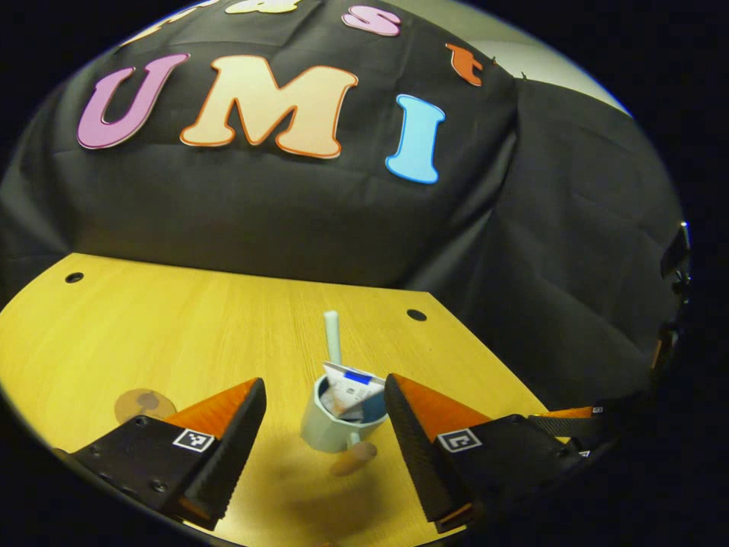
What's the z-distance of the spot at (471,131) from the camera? Close to 560 millimeters.
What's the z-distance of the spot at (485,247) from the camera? Close to 742 millimeters.
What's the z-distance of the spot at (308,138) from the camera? Close to 435 millimeters.
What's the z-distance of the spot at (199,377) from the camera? Close to 227 millimeters.
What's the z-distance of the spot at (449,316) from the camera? Close to 652 millimeters.
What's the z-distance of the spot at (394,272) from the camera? Close to 716 millimeters.
